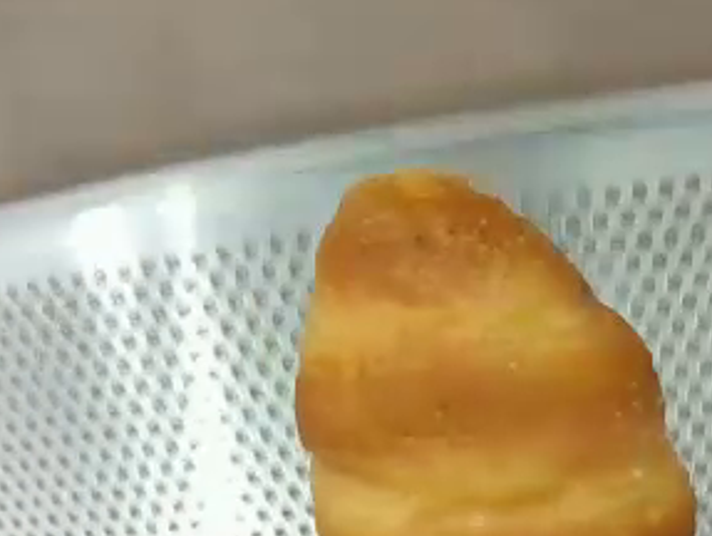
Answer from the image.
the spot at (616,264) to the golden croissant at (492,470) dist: 171 millimetres.
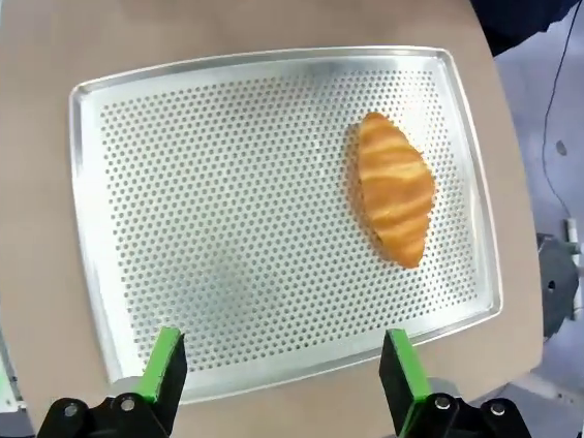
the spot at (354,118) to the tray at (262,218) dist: 135 millimetres.
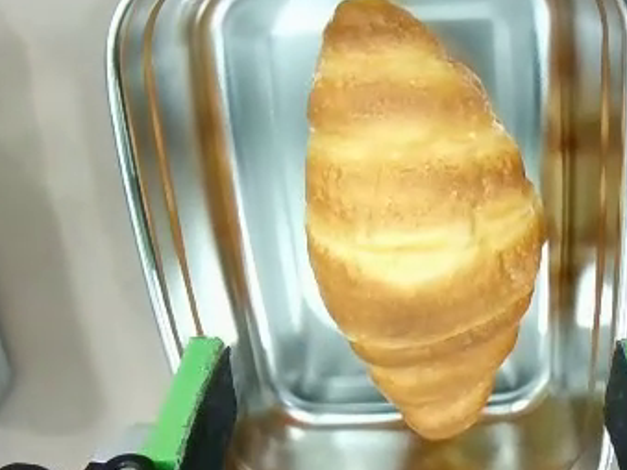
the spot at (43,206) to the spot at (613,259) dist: 196 millimetres.
